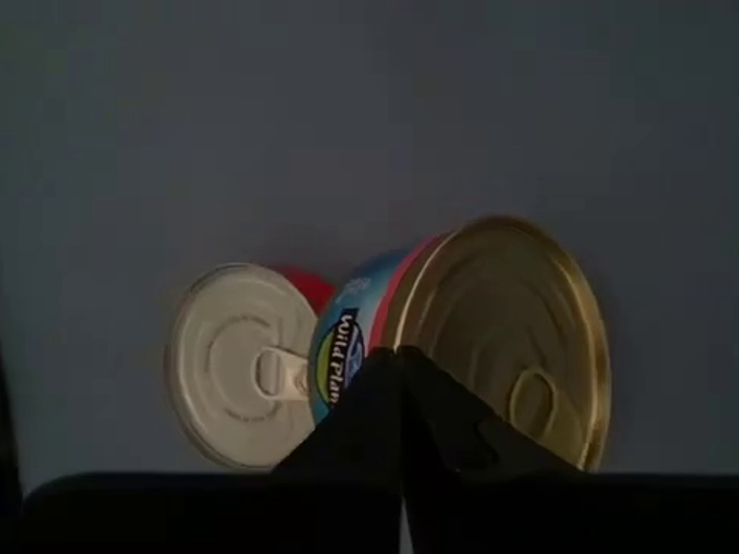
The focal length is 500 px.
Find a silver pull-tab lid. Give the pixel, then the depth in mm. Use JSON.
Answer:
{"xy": [237, 362], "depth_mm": 200}

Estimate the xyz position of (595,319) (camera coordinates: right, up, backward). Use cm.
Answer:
(6.4, -1.2, -14.6)

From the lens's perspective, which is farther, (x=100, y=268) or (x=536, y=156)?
(x=100, y=268)

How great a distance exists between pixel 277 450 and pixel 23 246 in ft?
0.79

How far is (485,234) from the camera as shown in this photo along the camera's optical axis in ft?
0.41

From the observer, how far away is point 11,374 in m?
0.32

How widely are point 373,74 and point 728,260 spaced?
14.3 centimetres

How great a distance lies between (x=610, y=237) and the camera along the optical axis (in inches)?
6.74

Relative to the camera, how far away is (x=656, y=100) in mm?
166

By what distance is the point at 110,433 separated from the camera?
27.5 centimetres

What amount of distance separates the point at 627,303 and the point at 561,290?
44 millimetres

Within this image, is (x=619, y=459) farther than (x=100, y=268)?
No

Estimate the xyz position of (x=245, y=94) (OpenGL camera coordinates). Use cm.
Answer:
(-5.9, 8.7, -23.5)

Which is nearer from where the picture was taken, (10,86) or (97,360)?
(97,360)

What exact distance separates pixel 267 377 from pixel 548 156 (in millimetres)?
132

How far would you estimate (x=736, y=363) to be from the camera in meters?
0.16

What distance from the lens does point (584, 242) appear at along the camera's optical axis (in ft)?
0.57

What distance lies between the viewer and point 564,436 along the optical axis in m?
0.14
